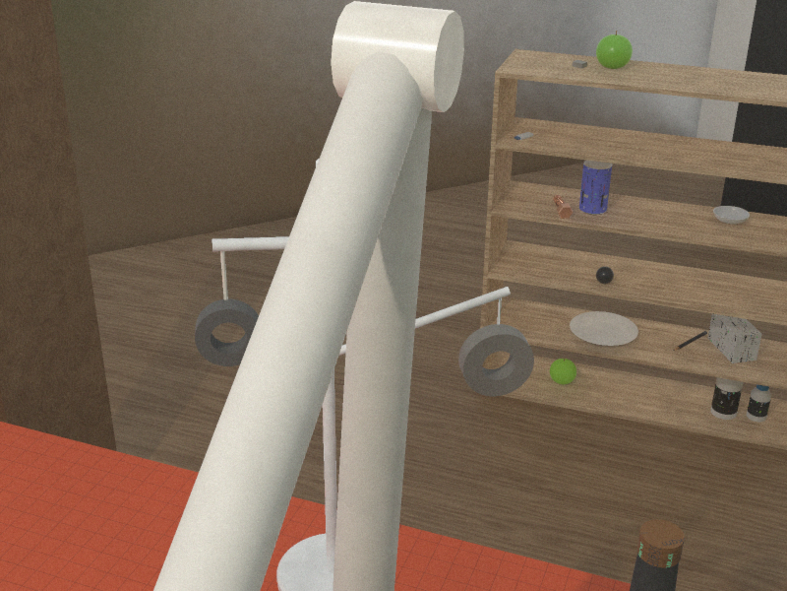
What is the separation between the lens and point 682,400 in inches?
104.39

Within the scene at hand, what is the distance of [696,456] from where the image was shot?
246.1 cm

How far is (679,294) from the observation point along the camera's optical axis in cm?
245.0

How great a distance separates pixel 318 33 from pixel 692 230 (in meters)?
1.58

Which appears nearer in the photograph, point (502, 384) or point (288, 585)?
point (502, 384)

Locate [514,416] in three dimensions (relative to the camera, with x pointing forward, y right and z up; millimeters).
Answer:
(2601, 308, -305)

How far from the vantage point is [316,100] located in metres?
3.51

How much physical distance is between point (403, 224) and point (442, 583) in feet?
1.92

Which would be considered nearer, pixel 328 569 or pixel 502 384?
pixel 502 384

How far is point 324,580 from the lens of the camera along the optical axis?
1066 mm

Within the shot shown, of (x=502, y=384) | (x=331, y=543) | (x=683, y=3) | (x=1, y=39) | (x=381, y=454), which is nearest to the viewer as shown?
(x=381, y=454)

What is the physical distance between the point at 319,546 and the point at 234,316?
1.097ft

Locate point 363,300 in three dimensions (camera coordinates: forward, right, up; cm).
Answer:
(63.5, -1.9, -0.3)

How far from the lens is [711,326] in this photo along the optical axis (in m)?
2.57

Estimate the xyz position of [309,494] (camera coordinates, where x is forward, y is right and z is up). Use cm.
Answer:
(232.2, -19.0, -45.1)

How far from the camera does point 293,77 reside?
3434 millimetres

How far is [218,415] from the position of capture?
8.502 feet

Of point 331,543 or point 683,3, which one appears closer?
point 331,543

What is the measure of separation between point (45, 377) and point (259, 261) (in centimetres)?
143.4

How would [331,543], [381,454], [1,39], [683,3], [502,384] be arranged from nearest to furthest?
1. [381,454]
2. [502,384]
3. [331,543]
4. [1,39]
5. [683,3]

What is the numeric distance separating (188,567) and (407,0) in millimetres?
3267

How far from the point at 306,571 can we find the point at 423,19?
0.68 m

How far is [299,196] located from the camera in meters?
3.64
